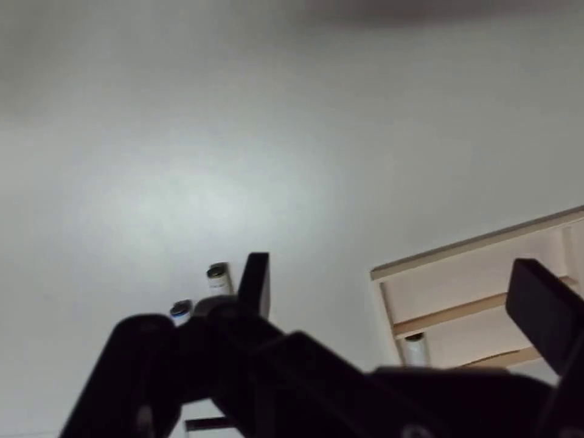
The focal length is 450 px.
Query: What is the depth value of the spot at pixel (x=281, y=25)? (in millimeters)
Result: 490 mm or so.
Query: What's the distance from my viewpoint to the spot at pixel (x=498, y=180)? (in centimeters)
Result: About 54.3 cm.
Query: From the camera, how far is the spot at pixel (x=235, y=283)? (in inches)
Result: Its depth is about 22.6 in.
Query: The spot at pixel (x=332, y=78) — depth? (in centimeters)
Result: Maybe 50.6 cm.
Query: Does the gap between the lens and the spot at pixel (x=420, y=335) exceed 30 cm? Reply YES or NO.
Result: YES
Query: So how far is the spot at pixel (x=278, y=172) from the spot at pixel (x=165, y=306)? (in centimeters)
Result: roughly 23.0 cm
